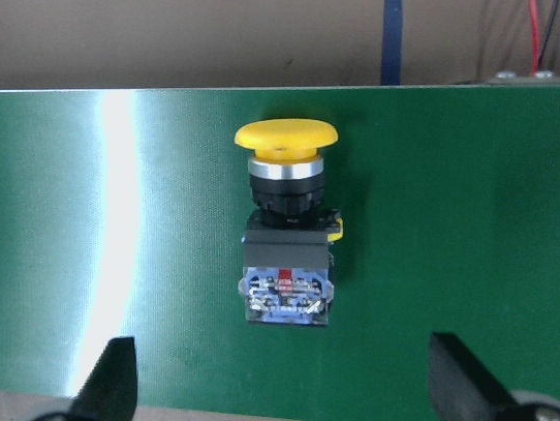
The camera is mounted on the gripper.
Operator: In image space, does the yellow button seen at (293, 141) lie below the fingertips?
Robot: no
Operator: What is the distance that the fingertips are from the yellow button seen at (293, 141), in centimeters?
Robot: 7.3
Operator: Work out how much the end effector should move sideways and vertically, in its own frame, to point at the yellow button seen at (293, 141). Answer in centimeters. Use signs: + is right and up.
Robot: [0.7, 6.7]
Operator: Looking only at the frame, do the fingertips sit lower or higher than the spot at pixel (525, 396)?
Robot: higher
